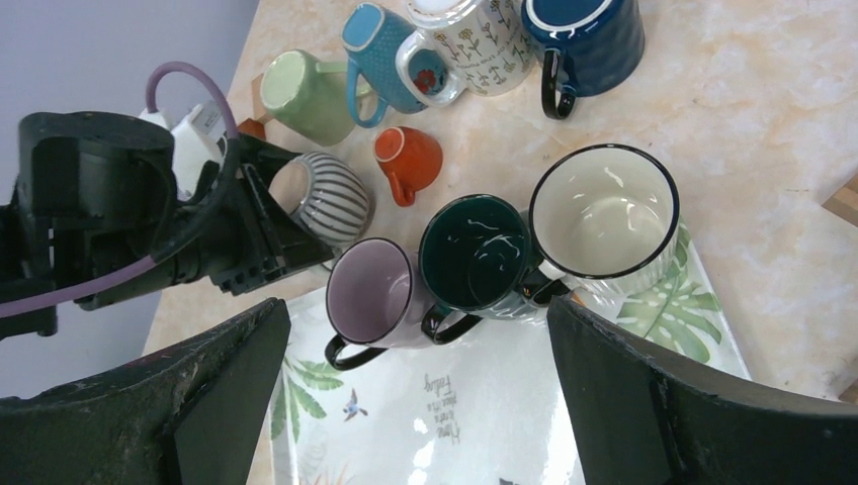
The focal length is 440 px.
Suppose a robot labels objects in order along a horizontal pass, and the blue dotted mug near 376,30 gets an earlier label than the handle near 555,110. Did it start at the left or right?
left
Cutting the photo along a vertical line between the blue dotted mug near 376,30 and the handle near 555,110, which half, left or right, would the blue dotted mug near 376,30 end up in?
left
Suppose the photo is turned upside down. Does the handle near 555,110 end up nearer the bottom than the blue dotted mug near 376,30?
no
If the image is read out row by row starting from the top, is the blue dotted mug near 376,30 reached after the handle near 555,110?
no
